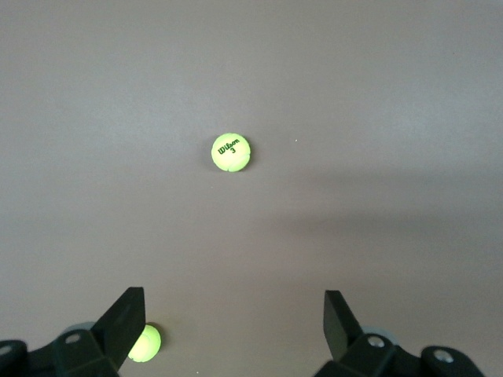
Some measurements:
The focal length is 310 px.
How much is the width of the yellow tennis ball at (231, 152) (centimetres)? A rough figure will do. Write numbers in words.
seven centimetres
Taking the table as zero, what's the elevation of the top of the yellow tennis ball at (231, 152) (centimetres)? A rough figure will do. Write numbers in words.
six centimetres
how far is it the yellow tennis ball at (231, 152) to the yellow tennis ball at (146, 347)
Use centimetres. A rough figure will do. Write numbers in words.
forty-one centimetres
